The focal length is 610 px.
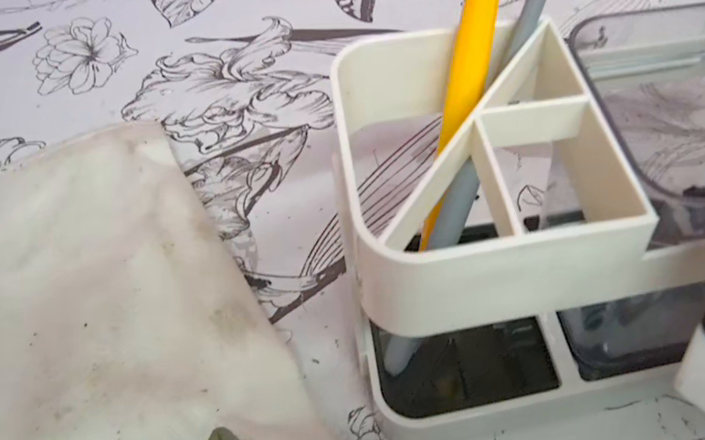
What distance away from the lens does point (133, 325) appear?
254 millimetres

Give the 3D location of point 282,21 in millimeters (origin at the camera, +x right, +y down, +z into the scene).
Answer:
(-40, -115, 387)

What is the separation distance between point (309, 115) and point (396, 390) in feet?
0.533

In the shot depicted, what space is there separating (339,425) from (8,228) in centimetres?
17.2

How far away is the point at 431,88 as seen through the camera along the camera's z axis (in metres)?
0.200

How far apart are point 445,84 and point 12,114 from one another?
0.843 ft

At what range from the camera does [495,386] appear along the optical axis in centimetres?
22.1

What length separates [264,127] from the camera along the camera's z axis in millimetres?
333

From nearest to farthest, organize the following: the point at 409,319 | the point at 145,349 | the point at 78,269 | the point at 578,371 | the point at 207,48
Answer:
the point at 409,319 → the point at 578,371 → the point at 145,349 → the point at 78,269 → the point at 207,48

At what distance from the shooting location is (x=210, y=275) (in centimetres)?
26.4

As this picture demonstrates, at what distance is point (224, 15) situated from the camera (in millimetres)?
393

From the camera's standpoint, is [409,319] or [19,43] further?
[19,43]

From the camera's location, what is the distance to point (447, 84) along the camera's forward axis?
0.655 ft

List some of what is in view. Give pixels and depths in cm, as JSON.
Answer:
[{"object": "yellow brush", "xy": [466, 42], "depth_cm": 18.2}, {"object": "soiled glove", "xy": [78, 336], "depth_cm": 25.6}, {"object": "holder", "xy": [494, 258], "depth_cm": 13.9}]

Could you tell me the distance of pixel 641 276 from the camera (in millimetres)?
152

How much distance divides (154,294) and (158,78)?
146 mm

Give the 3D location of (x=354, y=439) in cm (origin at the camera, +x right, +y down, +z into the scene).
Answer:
(0.2, 7.6, 23.1)

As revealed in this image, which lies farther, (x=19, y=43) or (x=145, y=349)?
(x=19, y=43)
